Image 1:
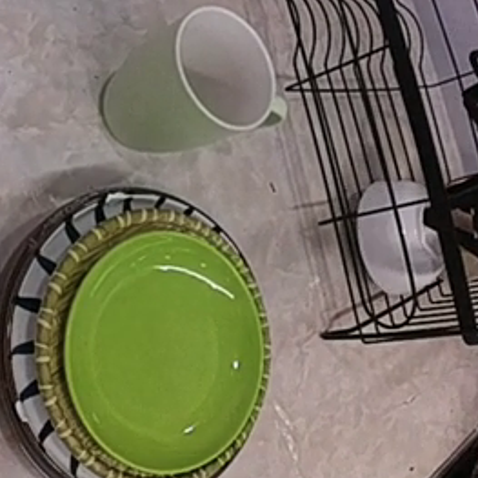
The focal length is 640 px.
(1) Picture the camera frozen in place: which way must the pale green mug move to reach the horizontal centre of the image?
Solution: right
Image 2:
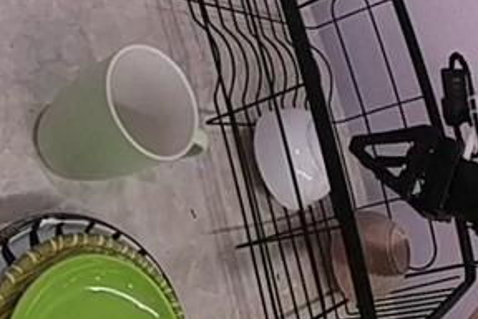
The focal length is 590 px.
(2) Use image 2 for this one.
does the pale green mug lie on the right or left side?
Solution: left
